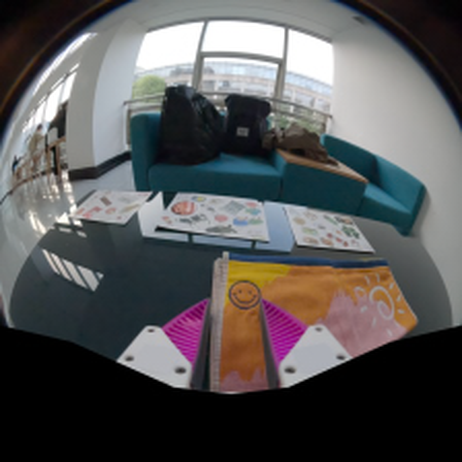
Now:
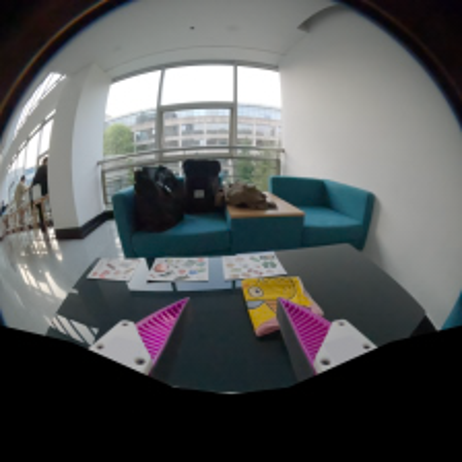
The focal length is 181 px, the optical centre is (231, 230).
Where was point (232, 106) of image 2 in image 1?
[280, 62]
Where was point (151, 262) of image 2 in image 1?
[170, 199]
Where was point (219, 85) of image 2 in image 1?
[269, 42]
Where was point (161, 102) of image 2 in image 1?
[202, 48]
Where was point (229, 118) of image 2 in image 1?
[276, 73]
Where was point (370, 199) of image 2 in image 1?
[422, 191]
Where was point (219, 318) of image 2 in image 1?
hidden
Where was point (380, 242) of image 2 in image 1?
[423, 240]
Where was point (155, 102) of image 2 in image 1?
[195, 50]
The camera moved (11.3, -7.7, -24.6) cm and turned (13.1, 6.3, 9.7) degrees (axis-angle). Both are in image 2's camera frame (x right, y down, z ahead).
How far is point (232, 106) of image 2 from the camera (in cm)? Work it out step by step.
In image 1: (280, 62)
Lens distortion: too large to triangulate
Estimated depth ≈ 254.4 cm
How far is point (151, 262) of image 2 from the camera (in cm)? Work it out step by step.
In image 1: (170, 199)
Lens distortion: too large to triangulate
Estimated depth ≈ 63.8 cm
